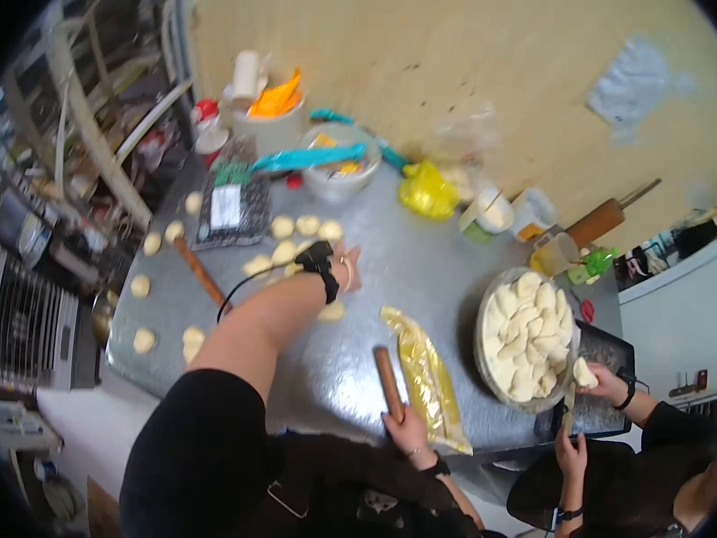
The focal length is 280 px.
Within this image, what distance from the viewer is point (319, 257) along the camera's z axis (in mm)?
439

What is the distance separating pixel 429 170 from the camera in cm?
69.4

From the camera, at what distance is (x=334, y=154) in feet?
2.131

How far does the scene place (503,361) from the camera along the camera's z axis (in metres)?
0.618

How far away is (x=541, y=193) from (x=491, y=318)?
50.5cm

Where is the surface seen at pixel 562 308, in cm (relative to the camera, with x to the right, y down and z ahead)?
(53.0, 10.5, 57.6)

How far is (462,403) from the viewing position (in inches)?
22.61

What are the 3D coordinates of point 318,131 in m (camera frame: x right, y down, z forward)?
(-0.114, -0.379, 0.693)

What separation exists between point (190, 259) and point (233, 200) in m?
0.172

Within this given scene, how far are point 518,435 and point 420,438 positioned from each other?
1.128 ft

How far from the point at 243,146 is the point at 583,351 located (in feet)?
3.980

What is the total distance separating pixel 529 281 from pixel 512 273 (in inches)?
2.51

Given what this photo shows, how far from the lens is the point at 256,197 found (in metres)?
0.598

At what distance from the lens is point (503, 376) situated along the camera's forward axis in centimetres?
59.3

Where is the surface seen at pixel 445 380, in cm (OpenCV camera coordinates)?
(18.8, 24.5, 55.1)

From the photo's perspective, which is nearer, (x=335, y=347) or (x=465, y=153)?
(x=335, y=347)

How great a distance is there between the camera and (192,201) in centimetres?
61.3

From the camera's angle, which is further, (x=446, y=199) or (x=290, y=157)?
(x=446, y=199)

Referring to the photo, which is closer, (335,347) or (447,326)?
(335,347)

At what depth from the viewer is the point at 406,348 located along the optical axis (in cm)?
57.1

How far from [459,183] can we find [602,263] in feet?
1.861
